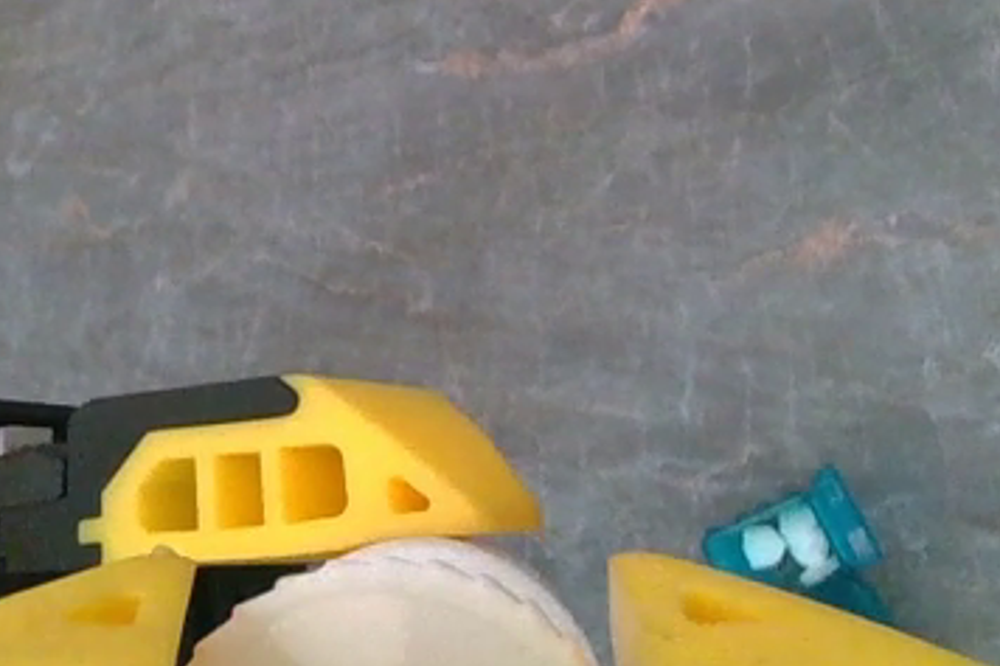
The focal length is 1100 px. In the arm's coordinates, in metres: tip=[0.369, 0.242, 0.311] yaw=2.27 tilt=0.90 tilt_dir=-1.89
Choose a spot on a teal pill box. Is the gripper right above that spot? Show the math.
Teal pill box: pixel (796, 540)
Spot straight below the gripper: (420, 603)
Gap right in the image ≈ -0.046 m, ignoring height (the point only appears right of the landing spot because of the viewpoint)
Gap up in the image ≈ -0.005 m, ignoring height (the point only appears above the landing spot because of the viewpoint)
Image right, in the arm's axes = (cos(yaw), sin(yaw)) = (cos(2.27), sin(2.27)) = (-0.644, 0.765)
Image up, in the arm's axes = (-sin(yaw), cos(yaw)) = (-0.765, -0.644)
Move = gap right * image right + gap up * image up = -0.046 * (-0.644, 0.765) + (-0.005) * (-0.765, -0.644) = (0.033, -0.032) m
New position = tip + move = (0.369, 0.242) + (0.033, -0.032) = (0.402, 0.210) m
Length of the move = sqrt(0.033^2 + (-0.032)^2) = 0.046 m
Lined up (within 0.02 m)? 0.046 >= 0.02, so no
